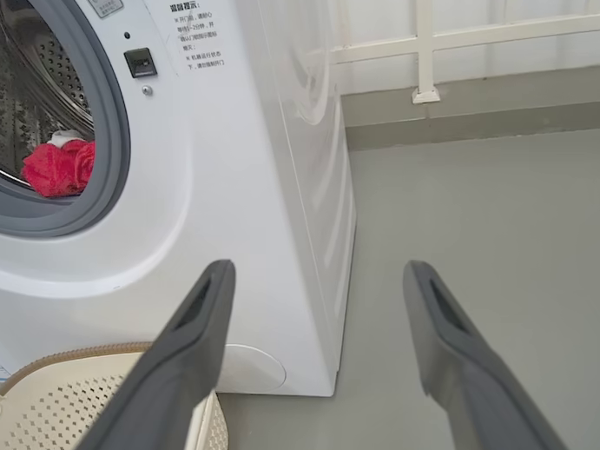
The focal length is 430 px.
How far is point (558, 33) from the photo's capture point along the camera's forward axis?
998 millimetres

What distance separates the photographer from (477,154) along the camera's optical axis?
0.989 m

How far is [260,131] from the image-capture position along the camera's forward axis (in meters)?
0.342

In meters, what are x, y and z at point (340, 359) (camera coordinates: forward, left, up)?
(0.623, -0.060, -0.193)

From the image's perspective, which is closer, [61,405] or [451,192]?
[61,405]

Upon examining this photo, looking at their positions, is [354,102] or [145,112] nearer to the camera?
[145,112]

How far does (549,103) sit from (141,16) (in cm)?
97.0

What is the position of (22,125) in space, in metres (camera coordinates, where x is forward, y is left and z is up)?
(0.605, 0.399, 0.143)

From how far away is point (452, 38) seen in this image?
1.037m

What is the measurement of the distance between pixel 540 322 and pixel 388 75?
2.626 ft

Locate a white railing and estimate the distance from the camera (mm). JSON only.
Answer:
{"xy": [535, 27], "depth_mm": 999}

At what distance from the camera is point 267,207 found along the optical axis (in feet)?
1.263

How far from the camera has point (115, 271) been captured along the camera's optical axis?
0.498 m

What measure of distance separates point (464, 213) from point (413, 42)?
0.490 m

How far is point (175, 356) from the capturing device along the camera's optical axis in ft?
0.247

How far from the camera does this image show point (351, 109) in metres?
1.151

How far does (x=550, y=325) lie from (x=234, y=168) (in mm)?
501

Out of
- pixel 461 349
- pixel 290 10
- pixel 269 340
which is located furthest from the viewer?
pixel 269 340
